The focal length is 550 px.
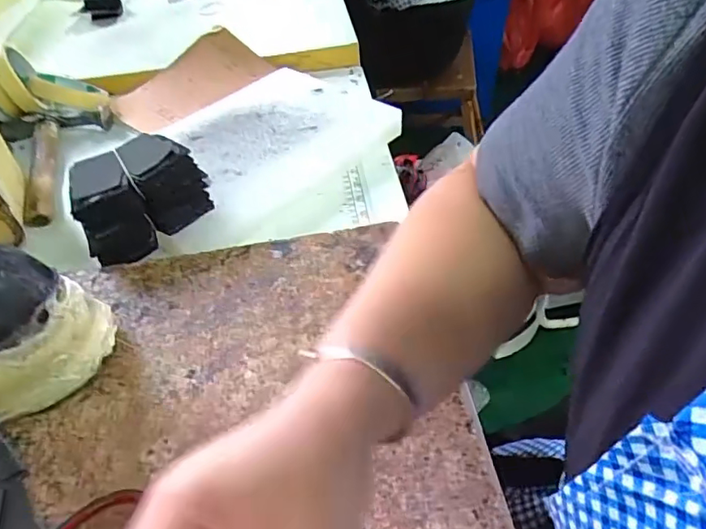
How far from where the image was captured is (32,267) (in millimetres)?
353

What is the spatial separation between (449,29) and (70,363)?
1165mm

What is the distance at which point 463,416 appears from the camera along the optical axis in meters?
0.349

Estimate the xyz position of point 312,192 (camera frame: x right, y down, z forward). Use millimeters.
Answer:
(-41, -74, 570)

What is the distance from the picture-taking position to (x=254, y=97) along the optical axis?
66.0 centimetres

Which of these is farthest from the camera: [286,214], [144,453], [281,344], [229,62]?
[229,62]

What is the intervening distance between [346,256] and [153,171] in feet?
0.575

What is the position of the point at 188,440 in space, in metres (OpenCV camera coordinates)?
(-0.103, 0.110, 0.348)

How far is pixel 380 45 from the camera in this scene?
1.215m

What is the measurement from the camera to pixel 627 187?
20.0cm

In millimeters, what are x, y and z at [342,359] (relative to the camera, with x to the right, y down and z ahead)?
(-5, 41, 240)

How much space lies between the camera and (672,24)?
17.8 centimetres

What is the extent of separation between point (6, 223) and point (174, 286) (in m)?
0.192

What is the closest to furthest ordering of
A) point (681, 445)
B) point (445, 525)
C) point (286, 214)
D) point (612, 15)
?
point (681, 445), point (612, 15), point (445, 525), point (286, 214)

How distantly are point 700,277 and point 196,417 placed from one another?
299 millimetres

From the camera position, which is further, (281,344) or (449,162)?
(449,162)

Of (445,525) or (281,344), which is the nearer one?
(445,525)

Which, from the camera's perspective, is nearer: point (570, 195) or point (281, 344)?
point (570, 195)

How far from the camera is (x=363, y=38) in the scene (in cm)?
118.0

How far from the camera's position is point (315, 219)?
549 millimetres

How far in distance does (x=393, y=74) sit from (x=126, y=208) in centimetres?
98.7

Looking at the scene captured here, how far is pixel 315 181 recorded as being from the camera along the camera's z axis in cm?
57.6

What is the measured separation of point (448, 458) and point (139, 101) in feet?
1.913
